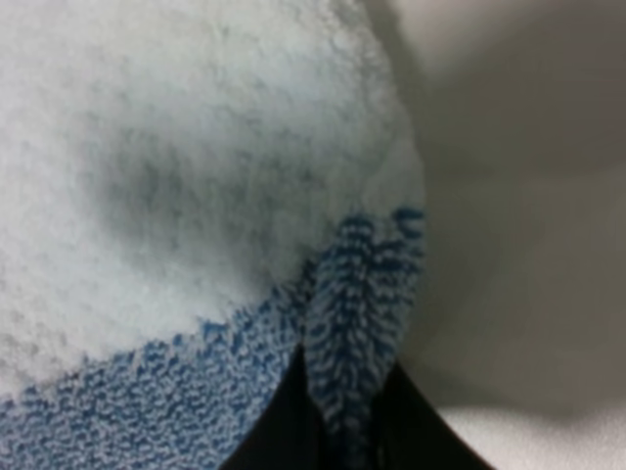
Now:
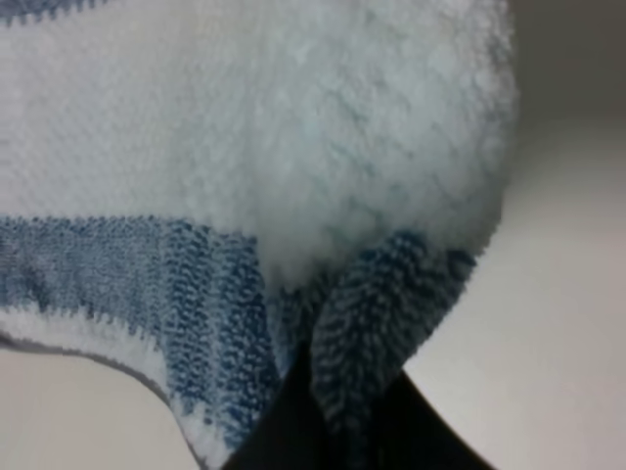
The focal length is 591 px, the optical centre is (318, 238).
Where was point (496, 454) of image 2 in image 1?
out of view
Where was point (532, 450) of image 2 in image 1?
out of view
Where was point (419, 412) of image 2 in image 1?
on the gripper
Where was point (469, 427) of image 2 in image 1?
out of view
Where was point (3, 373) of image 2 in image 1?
out of view
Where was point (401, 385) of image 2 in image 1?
on the gripper
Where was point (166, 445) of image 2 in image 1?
out of view
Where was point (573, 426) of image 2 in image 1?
out of view
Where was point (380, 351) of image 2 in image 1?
on the gripper
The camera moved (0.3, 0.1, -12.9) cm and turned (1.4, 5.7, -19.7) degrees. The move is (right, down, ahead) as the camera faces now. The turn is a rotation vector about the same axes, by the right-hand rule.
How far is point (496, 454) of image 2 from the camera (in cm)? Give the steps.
In image 1: out of view, so can't triangulate
Estimated depth ≈ 23.4 cm
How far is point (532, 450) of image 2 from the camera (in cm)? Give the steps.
In image 1: out of view, so can't triangulate
Estimated depth ≈ 22.9 cm
